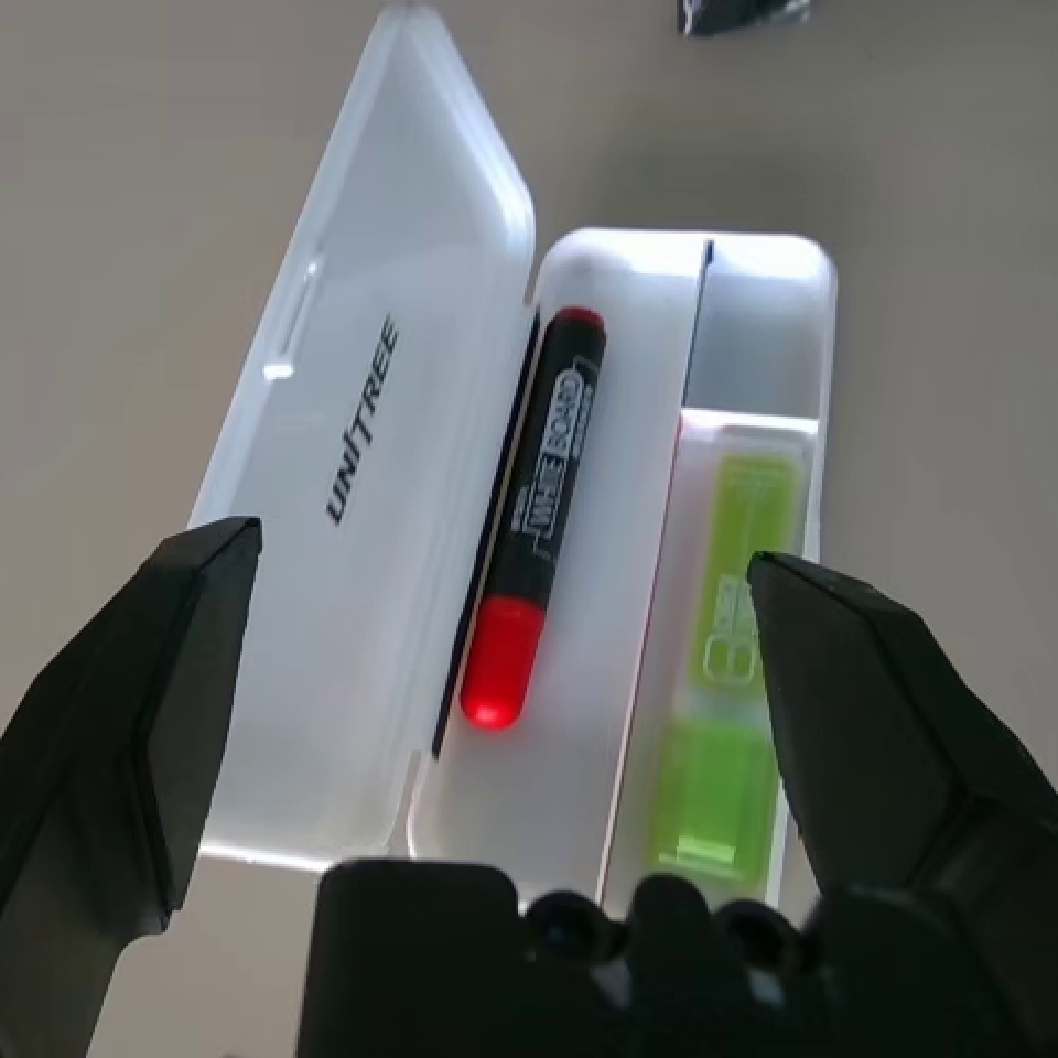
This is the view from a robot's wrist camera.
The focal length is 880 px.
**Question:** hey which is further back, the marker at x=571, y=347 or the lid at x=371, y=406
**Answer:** the marker

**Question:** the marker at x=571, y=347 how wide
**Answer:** about 1.7 cm

